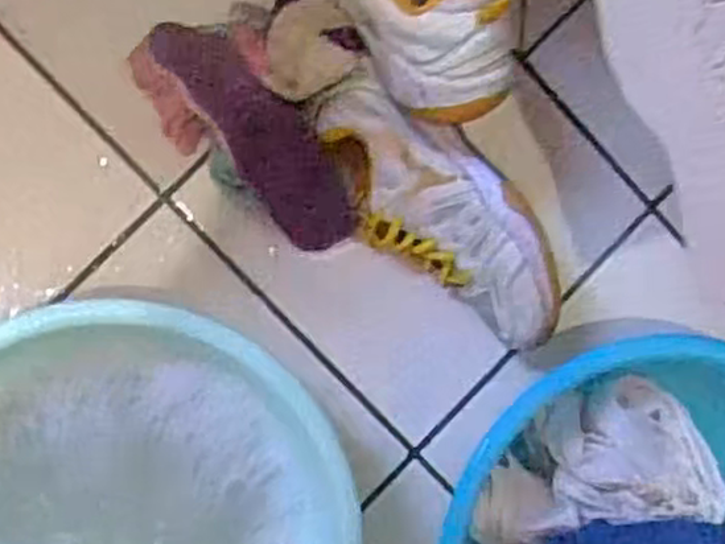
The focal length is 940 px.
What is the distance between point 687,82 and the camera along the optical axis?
1.573 ft

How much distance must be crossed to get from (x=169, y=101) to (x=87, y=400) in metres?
0.24

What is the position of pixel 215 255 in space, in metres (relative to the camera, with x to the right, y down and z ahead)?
(-0.124, -0.014, 0.789)

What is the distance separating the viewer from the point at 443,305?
2.766 feet

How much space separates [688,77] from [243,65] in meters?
0.37

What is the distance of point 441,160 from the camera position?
747 millimetres

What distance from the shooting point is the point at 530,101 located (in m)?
0.87

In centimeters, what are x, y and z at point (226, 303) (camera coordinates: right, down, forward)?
(-11.6, 2.7, 78.9)

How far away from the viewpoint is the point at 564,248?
882 millimetres

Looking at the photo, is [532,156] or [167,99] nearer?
[167,99]

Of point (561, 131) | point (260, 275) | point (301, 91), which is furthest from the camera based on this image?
point (561, 131)

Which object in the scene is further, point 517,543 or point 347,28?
point 517,543

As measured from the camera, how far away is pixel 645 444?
81.1 cm

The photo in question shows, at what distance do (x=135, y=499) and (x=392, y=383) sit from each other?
244 millimetres

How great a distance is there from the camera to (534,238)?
73.5cm

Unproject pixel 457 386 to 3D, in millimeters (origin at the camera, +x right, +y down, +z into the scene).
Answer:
(83, 102, 845)

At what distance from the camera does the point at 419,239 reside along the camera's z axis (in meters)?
0.79

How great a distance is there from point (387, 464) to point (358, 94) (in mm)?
317

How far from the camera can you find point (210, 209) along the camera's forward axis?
0.79 m

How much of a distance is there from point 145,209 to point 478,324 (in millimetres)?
307

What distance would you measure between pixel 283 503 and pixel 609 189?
39.7 cm

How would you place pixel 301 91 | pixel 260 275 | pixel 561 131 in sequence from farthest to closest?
pixel 561 131
pixel 260 275
pixel 301 91

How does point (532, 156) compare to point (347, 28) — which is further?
point (532, 156)
